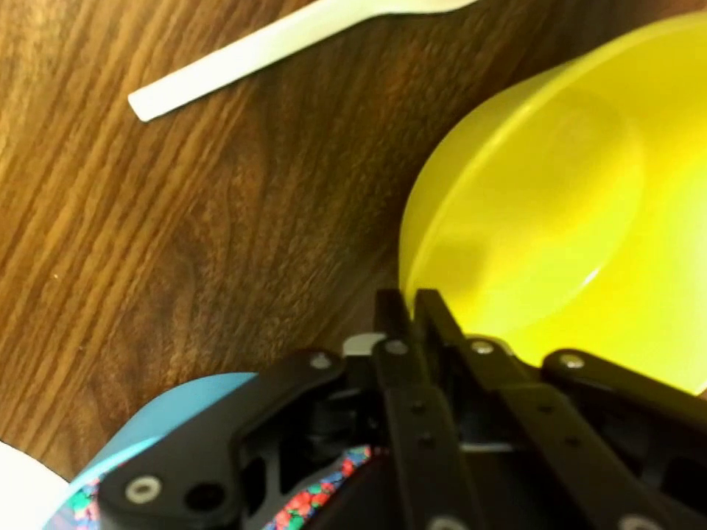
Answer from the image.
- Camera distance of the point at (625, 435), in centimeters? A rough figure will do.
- The range from the camera to the point at (625, 435) is 11cm.
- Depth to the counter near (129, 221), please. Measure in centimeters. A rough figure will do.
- The z-distance from the camera to the counter near (129, 221) is 21cm.
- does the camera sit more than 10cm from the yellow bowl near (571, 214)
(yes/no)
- yes
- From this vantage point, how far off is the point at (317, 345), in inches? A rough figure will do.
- From the viewpoint of this photo, the point at (317, 345) is 10in away.
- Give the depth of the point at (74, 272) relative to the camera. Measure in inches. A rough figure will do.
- From the lens, the point at (74, 272) is about 9in away.
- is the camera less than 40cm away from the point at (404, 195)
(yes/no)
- yes
